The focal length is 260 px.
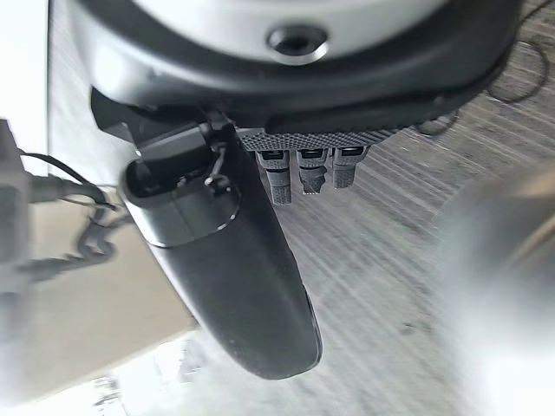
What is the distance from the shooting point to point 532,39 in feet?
1.231

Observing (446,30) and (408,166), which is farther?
(408,166)

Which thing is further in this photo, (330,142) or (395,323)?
(395,323)

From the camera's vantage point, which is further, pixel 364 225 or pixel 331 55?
pixel 364 225

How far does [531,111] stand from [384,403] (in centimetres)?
68.2

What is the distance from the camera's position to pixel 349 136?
0.084 m

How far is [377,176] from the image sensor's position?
21.66 inches

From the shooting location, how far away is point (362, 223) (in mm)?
589

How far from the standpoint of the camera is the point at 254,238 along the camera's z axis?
6.9 cm

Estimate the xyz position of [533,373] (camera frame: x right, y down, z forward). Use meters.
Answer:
(0.199, 0.119, 0.193)

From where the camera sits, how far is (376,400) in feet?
2.143

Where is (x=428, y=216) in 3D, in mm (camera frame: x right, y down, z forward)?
(298, -4, 503)

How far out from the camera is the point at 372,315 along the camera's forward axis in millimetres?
616

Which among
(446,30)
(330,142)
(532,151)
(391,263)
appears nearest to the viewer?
(446,30)

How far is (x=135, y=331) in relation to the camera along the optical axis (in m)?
0.990

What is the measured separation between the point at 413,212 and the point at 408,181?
0.063 meters

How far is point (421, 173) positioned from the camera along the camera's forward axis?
499mm

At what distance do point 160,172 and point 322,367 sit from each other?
831 mm

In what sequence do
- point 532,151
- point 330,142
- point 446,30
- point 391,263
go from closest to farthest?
point 446,30
point 330,142
point 532,151
point 391,263

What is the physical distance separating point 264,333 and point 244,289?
21 mm

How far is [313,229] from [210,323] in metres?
0.607

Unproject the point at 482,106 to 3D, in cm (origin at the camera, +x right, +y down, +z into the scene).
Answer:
(34.4, -18.6, 42.6)

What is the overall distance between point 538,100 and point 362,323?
0.537m
